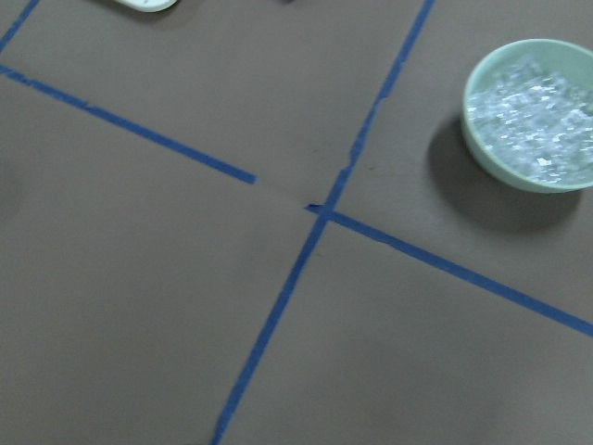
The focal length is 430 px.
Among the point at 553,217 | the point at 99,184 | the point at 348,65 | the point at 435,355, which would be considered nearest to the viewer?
the point at 435,355

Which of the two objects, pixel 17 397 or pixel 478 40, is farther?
pixel 478 40

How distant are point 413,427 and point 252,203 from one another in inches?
8.97

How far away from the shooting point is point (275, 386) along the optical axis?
13.60 inches

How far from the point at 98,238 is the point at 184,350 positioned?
131mm

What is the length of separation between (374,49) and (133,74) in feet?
0.813

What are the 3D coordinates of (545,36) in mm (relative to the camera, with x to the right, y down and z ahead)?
(250, -187, 431)

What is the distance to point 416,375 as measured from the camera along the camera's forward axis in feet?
1.123

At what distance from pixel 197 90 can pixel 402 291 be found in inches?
10.91

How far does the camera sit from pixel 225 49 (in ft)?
1.457

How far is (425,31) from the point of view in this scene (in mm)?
440

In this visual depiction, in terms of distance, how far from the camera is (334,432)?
33.3 cm

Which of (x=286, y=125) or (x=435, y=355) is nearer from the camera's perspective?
(x=435, y=355)

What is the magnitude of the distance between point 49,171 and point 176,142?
12.5 cm

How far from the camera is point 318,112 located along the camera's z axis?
41.7 centimetres

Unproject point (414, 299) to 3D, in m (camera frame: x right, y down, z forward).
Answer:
(0.098, 0.066, 0.360)

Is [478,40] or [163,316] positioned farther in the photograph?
[478,40]

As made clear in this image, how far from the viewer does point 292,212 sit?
1.273ft

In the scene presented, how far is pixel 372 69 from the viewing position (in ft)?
1.408

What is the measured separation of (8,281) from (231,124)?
24.6 centimetres

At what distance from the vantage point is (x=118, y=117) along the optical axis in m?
0.426

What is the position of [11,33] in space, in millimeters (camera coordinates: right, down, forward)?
(-311, -204, 463)

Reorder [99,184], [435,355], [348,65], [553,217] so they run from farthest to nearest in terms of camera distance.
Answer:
[348,65], [99,184], [553,217], [435,355]
